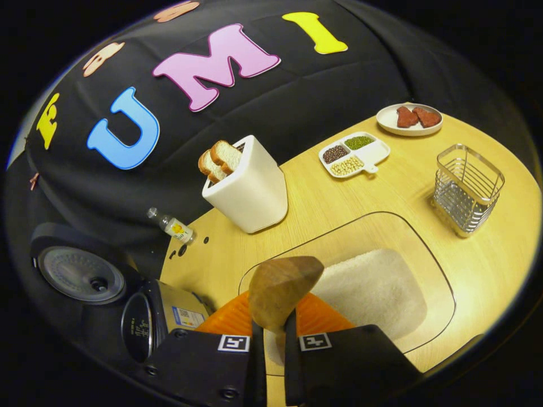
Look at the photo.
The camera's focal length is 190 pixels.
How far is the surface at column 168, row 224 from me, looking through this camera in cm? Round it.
roughly 56 centimetres

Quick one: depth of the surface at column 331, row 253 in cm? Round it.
roughly 29 centimetres

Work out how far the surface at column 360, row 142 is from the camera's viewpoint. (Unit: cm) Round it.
roughly 42 centimetres

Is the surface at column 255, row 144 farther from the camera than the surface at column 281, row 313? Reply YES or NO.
YES

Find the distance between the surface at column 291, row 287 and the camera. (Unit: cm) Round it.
roughly 8 centimetres

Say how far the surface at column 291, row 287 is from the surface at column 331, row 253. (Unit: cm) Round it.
roughly 23 centimetres

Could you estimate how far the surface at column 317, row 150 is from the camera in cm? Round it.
roughly 54 centimetres

